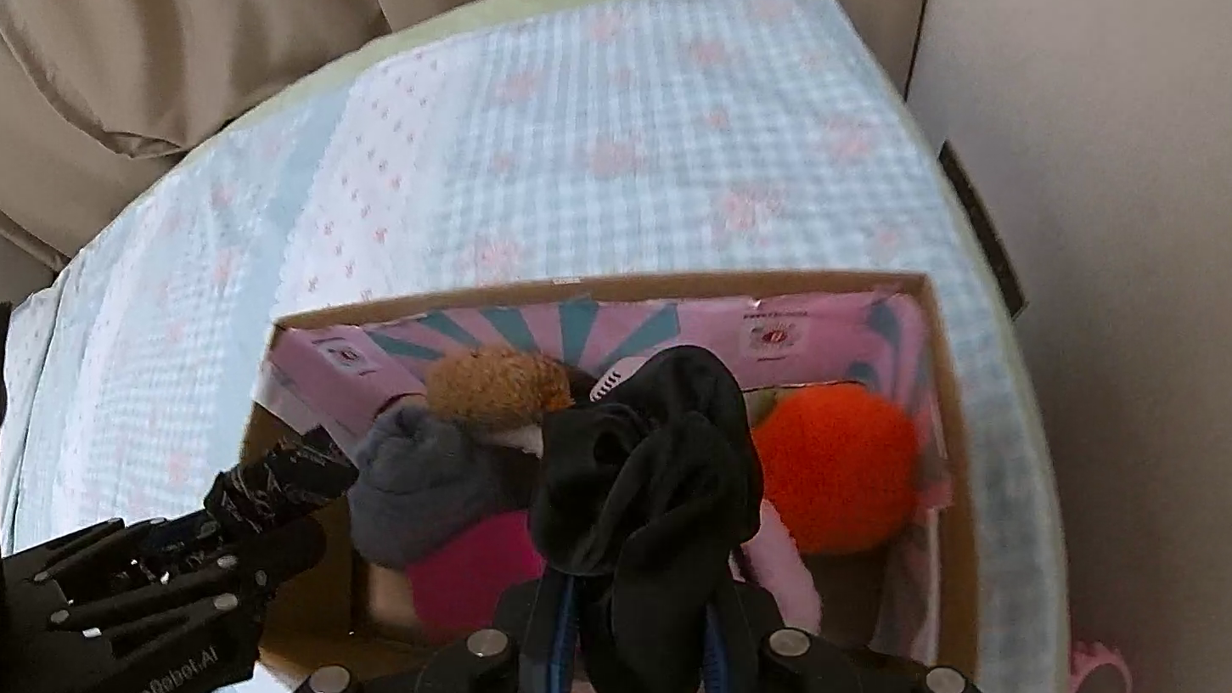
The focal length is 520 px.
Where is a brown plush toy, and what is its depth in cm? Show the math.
Pixel: (495, 384)
Opposite edges: (499, 345), (499, 432)
Size in pixels = 432 - 345 = 87 px
Real size ≈ 3.8 cm
Distance = focal length · real size / size in pixels = 520 · 3.8 / 87 = 22.7 cm
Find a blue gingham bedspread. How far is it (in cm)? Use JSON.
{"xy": [631, 154], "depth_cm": 32.3}
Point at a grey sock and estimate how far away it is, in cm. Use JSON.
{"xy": [410, 476], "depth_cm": 20.5}
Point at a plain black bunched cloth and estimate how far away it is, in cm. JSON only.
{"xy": [649, 494], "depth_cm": 9.9}
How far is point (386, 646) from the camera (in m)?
0.234
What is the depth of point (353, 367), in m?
0.241
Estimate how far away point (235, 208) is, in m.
0.430
